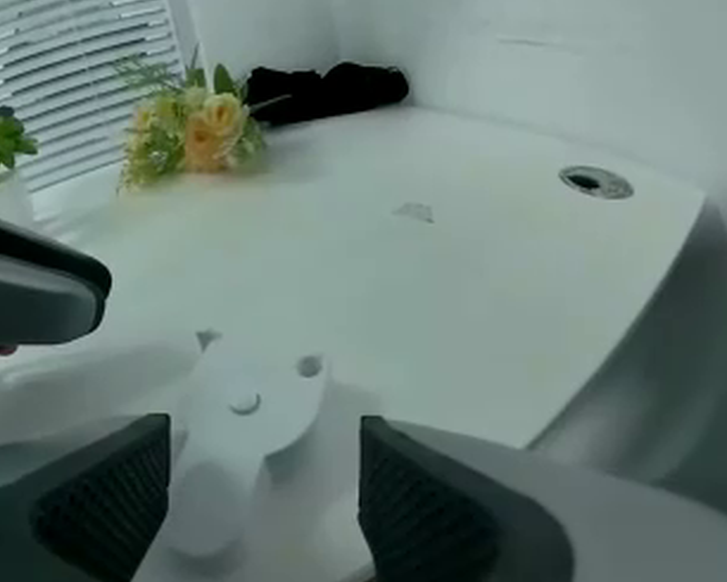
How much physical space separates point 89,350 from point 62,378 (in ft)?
0.07

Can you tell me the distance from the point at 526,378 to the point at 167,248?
24.4cm

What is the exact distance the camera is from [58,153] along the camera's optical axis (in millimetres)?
398

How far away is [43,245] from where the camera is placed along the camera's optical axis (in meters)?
0.12

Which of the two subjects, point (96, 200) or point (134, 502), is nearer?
point (134, 502)

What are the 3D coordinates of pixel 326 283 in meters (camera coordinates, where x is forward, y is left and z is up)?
(0.209, 0.021, 0.004)

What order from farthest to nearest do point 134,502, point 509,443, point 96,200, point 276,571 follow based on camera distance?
point 96,200 → point 509,443 → point 276,571 → point 134,502

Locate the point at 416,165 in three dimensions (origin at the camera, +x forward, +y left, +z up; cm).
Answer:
(34.3, -5.5, 12.0)

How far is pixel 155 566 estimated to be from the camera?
3.64 inches

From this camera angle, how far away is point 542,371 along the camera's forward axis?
159mm

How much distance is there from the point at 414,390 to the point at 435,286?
70 millimetres

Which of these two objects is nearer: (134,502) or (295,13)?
(134,502)

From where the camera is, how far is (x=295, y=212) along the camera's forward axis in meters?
0.28

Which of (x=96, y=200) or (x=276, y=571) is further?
(x=96, y=200)

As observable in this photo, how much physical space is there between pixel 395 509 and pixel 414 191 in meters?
0.25

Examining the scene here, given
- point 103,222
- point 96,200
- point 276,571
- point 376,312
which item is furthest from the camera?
point 96,200

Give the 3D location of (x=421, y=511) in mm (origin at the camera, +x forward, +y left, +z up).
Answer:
(85, -16, -54)

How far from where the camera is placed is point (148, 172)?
0.35 metres

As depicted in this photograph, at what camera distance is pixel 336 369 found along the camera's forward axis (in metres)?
0.16

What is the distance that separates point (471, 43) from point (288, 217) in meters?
0.36

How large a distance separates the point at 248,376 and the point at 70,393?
11.4cm

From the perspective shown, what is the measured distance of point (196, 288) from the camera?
20.7 cm

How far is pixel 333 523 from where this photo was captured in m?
0.11
